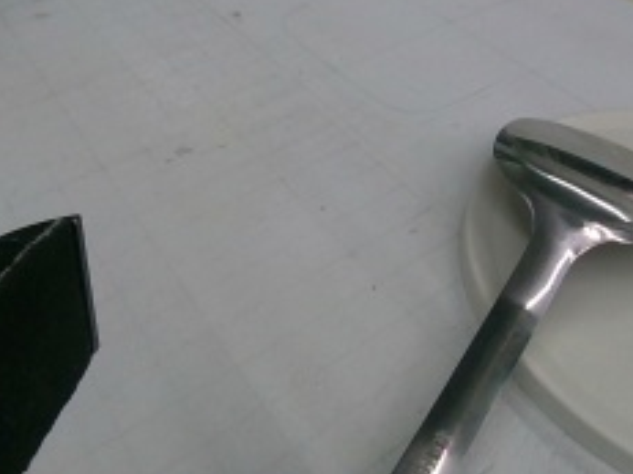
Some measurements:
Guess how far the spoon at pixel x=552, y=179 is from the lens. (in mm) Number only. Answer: 249
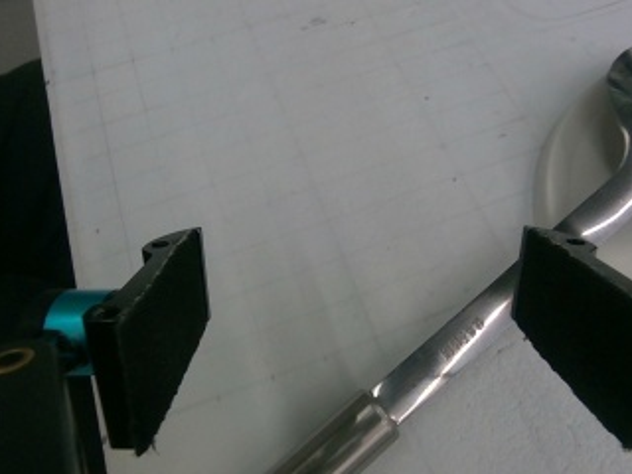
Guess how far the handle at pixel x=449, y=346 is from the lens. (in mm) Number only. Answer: 173
